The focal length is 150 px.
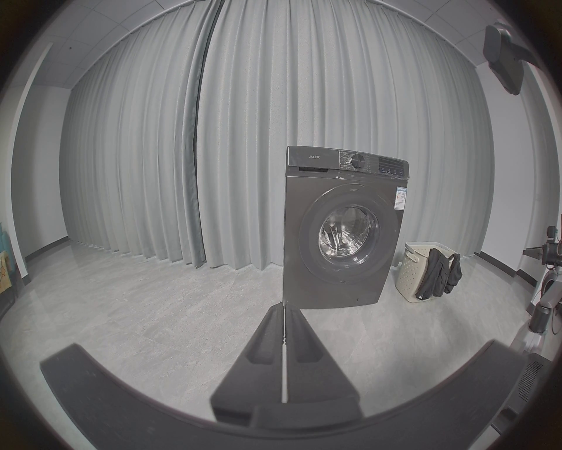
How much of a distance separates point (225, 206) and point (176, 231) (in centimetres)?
54.7

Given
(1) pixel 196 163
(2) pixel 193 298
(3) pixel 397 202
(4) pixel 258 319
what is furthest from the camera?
(1) pixel 196 163

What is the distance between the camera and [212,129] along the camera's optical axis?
94.8cm

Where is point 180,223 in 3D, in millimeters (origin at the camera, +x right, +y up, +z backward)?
(-801, 10, -1088)

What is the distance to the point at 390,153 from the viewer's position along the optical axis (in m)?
0.937

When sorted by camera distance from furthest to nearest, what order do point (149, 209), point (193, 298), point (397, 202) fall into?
point (149, 209)
point (193, 298)
point (397, 202)

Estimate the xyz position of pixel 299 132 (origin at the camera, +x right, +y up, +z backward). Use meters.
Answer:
(0.138, 0.676, -1.002)

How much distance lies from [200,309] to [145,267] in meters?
0.840

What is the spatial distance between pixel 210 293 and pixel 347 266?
0.872m

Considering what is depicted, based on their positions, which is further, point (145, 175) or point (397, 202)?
point (145, 175)

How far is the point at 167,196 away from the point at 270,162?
88.8cm

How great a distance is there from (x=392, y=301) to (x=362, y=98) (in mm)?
1470

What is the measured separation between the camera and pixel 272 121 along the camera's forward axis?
97.2 centimetres

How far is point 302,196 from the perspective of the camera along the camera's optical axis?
629 mm

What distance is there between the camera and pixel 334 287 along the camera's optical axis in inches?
29.44

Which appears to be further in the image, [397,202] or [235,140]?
[235,140]

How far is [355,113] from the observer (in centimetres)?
91.9

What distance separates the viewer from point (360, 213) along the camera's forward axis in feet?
2.232

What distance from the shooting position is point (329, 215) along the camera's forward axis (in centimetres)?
63.0

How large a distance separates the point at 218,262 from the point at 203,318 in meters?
0.553

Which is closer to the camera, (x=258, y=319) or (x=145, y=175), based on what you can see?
(x=258, y=319)

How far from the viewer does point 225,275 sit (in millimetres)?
1121

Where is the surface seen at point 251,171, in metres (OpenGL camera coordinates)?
(-0.201, 0.371, -1.020)
